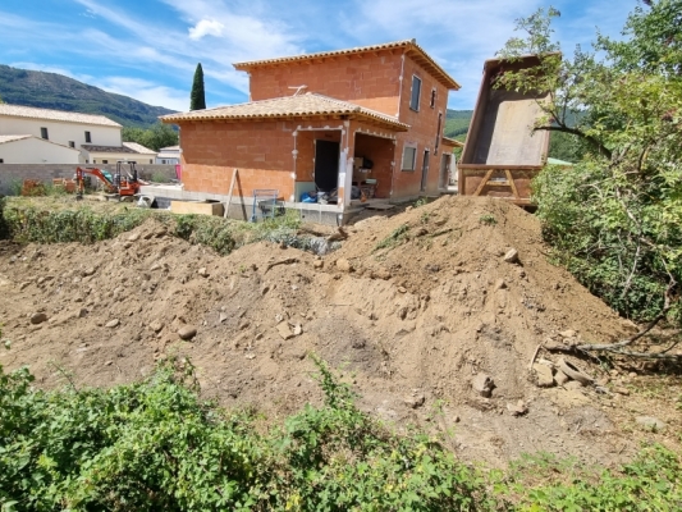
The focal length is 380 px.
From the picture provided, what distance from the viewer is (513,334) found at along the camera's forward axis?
6.11m

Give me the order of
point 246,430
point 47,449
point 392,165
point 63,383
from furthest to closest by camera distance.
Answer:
point 392,165, point 63,383, point 246,430, point 47,449

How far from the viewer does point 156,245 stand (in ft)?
32.2

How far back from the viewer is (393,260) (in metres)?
7.67

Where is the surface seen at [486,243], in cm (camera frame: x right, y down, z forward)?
(276, -23, 751)

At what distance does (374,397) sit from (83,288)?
8.18m

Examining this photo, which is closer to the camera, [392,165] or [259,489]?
[259,489]

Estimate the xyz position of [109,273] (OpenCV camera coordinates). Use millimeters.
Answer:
(-6014, 446, 9494)

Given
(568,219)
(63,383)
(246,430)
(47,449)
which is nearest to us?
(47,449)

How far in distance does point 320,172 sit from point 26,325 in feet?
30.2

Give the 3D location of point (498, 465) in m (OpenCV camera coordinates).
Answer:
(1.69, 2.26, 4.26)

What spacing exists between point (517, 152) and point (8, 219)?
57.2 feet

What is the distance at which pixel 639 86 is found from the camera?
573cm

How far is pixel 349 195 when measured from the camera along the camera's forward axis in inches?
453

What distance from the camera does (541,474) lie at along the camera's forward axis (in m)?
4.11

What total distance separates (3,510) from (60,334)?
652 cm

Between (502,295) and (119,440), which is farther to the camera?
(502,295)

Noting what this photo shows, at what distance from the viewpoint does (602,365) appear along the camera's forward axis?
19.5 ft

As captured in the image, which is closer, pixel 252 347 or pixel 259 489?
pixel 259 489

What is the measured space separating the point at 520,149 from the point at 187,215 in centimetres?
997

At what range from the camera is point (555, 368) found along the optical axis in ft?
18.9

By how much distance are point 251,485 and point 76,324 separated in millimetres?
7094

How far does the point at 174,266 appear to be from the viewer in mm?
9091
